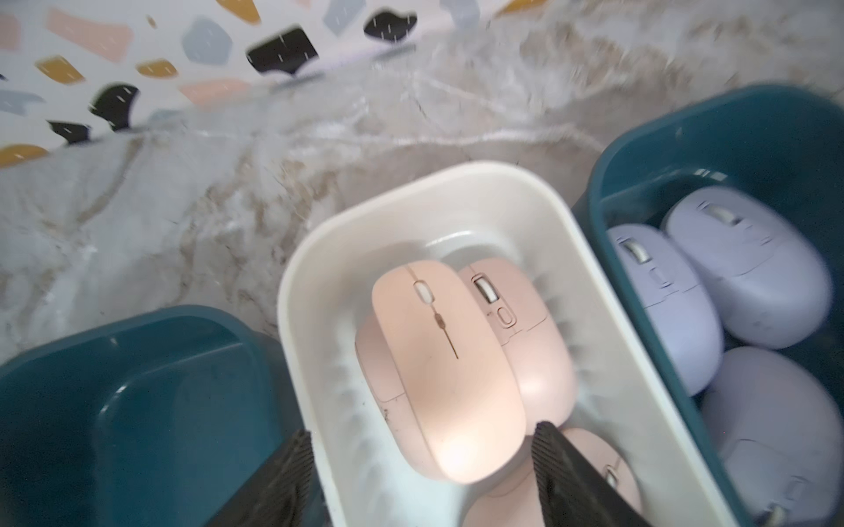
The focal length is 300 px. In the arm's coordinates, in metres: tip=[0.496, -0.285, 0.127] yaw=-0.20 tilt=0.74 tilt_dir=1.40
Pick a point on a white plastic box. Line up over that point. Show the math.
White plastic box: pixel (411, 219)
Going straight down, the gripper lands at: (418, 418)
Gap right in the picture ≈ -0.004 m
Gap up in the picture ≈ 0.096 m
Picture right, in the arm's axes = (cos(yaw), sin(yaw)) = (cos(-0.20), sin(-0.20)) = (0.980, -0.199)
Picture up, in the arm's axes = (-sin(yaw), cos(yaw)) = (0.199, 0.980)
Move = gap right × picture right + gap up × picture up = -0.004 × (0.980, -0.199) + 0.096 × (0.199, 0.980) = (0.015, 0.095) m
Goal = tip + move = (0.496, -0.285) + (0.015, 0.095) = (0.511, -0.190) m
Distance to move = √(0.015² + 0.095²) = 0.096 m
Lined up before moving (within 0.02 m)? 0.096 ≥ 0.02, so no
